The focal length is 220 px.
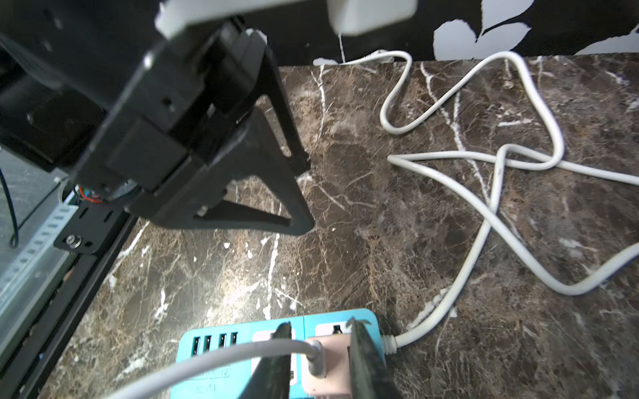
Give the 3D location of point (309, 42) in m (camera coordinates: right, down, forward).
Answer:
(-0.012, -0.281, 0.415)

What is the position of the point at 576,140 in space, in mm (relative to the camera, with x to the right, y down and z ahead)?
(297, -70, 255)

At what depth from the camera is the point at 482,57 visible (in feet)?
1.272

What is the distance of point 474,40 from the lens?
37.0cm

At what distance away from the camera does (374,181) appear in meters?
0.263

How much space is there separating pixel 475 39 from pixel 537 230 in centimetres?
32.2

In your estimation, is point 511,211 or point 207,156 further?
point 511,211

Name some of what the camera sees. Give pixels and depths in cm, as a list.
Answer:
- pink USB adapter (332, 373): 11.4 cm
- blue power strip (214, 340): 17.7 cm

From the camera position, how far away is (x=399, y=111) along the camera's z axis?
0.311m

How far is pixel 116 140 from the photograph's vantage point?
0.070 m

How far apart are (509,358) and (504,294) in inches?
1.78

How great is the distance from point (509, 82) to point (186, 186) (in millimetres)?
419

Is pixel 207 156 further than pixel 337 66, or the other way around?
pixel 337 66

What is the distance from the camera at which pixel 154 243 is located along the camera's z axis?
0.261 metres

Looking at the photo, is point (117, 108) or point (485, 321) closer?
point (117, 108)

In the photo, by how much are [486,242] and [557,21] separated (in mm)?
369

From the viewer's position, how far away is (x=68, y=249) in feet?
0.855

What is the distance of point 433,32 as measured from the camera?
1.217 feet
